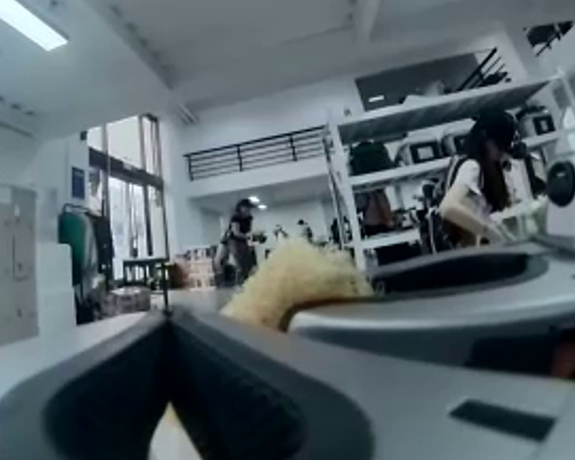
distance camera to the spot at (26,206) (m): 2.43
which nearer the spot at (175,43) vs the spot at (56,198): spot at (175,43)
range to the spot at (202,30) (m): 2.33
lens-to-spot at (211,71) distance (m): 2.90
camera range to the spot at (143,79) (m): 2.82
